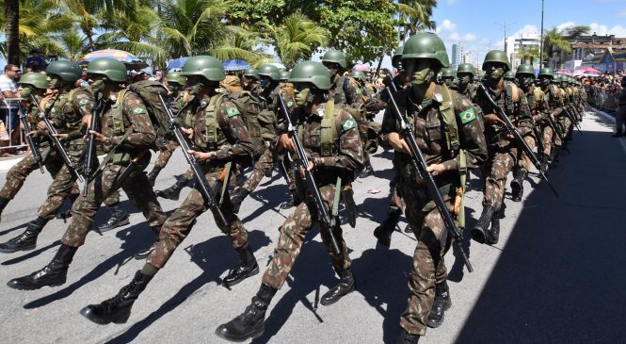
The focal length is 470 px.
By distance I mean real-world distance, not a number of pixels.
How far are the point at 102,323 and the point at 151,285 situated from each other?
90 centimetres

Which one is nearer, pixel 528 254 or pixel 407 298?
pixel 407 298

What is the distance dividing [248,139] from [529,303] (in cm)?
261

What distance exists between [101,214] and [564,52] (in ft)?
247

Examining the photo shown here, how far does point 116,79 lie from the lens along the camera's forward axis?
4164 millimetres

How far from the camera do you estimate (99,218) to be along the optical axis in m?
5.96

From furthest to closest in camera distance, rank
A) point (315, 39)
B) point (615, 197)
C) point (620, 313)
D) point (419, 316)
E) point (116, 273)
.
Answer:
1. point (315, 39)
2. point (615, 197)
3. point (116, 273)
4. point (620, 313)
5. point (419, 316)

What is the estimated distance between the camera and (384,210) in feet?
21.0

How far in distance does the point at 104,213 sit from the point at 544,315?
207 inches

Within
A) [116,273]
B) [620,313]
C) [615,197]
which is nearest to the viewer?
[620,313]

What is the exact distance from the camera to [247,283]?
404 centimetres

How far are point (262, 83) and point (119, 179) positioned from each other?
165 inches

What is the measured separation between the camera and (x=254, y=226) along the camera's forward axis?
5.75 meters

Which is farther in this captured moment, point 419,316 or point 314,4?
point 314,4

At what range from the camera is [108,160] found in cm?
412

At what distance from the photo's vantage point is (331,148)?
347 centimetres

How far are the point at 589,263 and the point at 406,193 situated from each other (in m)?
2.48

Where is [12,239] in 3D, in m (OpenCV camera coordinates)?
(-3.08, 0.69, 4.79)

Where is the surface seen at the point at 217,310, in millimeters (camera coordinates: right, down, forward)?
(-725, 1055, 3561)

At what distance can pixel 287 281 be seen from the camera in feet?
13.4

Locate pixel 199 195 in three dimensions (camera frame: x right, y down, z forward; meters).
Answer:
(-0.90, 0.19, 3.68)

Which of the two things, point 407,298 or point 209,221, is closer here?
point 407,298

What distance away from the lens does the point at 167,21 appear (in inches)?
640
